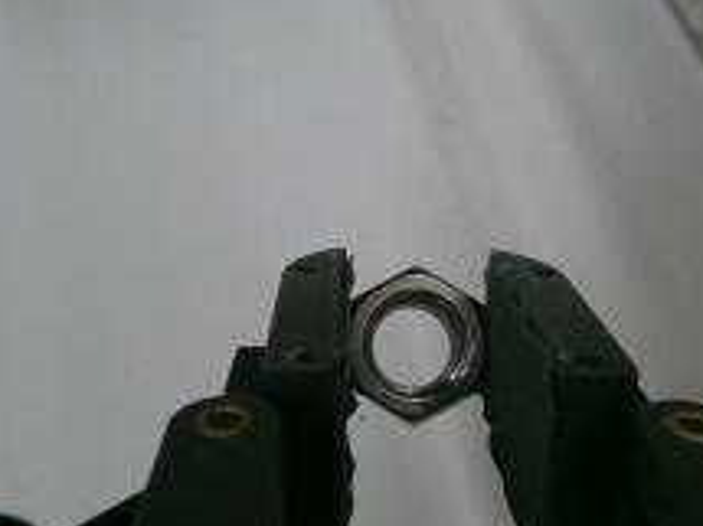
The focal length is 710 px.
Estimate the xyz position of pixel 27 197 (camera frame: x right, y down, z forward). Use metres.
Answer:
(-0.086, -0.017, 0.188)

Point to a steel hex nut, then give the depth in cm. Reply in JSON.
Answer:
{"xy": [413, 341], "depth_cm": 15.9}

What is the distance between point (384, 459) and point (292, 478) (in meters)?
0.078

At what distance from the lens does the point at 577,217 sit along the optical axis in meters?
0.161

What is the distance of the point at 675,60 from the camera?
169 millimetres

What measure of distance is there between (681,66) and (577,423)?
0.128 m

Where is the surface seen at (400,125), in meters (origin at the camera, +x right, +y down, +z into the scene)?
(0.012, -0.034, 0.176)

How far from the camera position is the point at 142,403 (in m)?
0.164

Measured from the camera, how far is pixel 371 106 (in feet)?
0.589

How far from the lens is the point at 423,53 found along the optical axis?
18.2 cm

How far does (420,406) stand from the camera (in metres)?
0.088

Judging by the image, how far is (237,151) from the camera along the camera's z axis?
0.182 meters

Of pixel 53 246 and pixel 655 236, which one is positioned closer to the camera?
pixel 655 236

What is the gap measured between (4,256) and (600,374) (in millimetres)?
161

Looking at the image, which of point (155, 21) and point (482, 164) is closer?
point (482, 164)

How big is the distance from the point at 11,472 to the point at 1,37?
0.126 meters

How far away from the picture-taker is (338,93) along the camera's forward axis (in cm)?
18.2

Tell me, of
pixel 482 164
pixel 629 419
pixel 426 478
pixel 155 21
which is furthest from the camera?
pixel 155 21
